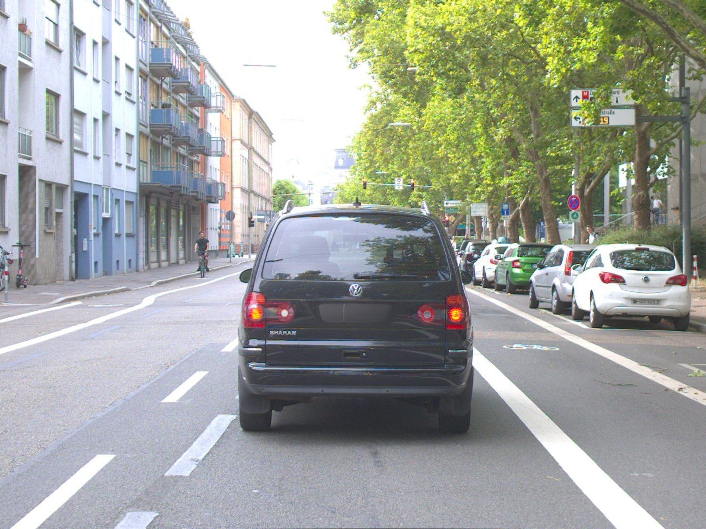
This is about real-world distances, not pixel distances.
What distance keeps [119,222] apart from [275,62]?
29.8ft

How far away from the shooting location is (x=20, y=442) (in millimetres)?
11148

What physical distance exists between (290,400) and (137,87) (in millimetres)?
51966

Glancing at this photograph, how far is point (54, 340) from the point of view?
22.0 m

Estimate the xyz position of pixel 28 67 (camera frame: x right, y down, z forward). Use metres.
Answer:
(-8.90, -5.38, 41.57)

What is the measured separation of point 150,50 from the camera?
64.3 metres

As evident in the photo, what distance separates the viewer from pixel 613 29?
3656cm

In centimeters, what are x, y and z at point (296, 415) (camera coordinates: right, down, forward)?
(-42, 111, 1123)

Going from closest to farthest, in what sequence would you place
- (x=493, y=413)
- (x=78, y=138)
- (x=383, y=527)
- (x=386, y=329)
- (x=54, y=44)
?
(x=383, y=527) < (x=386, y=329) < (x=493, y=413) < (x=54, y=44) < (x=78, y=138)

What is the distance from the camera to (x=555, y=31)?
39.8 m

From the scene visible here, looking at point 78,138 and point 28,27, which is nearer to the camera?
point 28,27

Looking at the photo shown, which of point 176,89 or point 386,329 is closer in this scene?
point 386,329

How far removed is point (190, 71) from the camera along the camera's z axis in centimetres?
7161

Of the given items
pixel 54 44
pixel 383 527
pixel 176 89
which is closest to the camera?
pixel 383 527

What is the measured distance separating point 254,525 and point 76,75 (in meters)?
42.1

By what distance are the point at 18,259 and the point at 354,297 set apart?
96.4ft

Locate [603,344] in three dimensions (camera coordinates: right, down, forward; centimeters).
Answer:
(360, 115, 2170)

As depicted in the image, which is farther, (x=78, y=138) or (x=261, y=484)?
(x=78, y=138)

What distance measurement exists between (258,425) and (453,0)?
39.6m

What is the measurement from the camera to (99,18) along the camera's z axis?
5263cm

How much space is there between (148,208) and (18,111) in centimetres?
2342

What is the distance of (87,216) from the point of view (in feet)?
164

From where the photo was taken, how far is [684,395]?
48.7 ft
